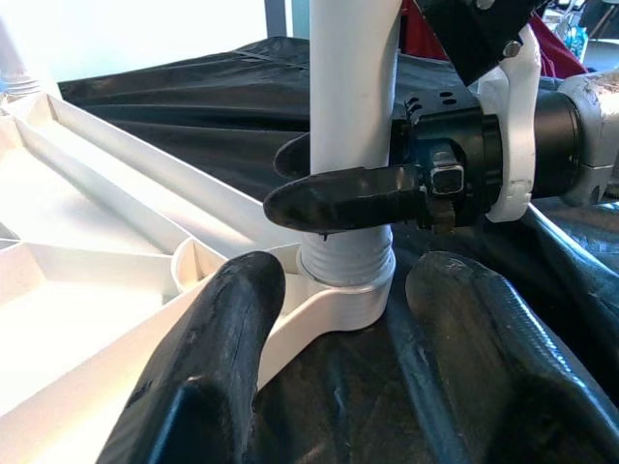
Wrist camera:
farther from camera (the surface at 277,423 vs the surface at 530,276) ... the surface at 530,276
farther from camera (the surface at 228,198 vs the surface at 132,111) ... the surface at 132,111
farther from camera (the surface at 448,136 vs the surface at 455,284) ... the surface at 448,136
the surface at 83,62 depth (from camera) ... 547 mm
